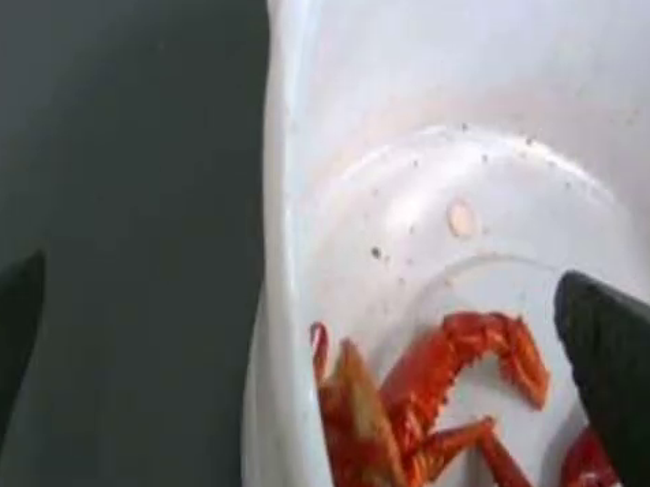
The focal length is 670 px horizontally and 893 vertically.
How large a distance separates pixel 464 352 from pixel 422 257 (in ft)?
0.098

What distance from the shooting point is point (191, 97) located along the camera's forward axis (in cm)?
22.7

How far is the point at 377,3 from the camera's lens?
0.191 meters

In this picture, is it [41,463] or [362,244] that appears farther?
[362,244]

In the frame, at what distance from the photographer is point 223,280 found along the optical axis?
20.6 cm

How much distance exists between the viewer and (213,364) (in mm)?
194

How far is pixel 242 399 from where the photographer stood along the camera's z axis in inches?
7.64

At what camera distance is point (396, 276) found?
0.717 feet

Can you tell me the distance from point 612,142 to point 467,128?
0.169ft

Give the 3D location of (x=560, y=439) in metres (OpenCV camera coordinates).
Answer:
(0.075, 0.048, 0.221)

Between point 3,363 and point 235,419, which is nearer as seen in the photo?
point 3,363

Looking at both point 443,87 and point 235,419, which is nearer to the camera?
point 235,419

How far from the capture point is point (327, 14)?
0.157 m

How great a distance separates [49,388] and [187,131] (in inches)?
3.18

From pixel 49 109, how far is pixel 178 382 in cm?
7.8

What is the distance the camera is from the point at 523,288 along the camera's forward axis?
0.236 m

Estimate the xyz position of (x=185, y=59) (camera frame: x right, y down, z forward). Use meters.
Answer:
(-0.050, -0.049, 0.232)
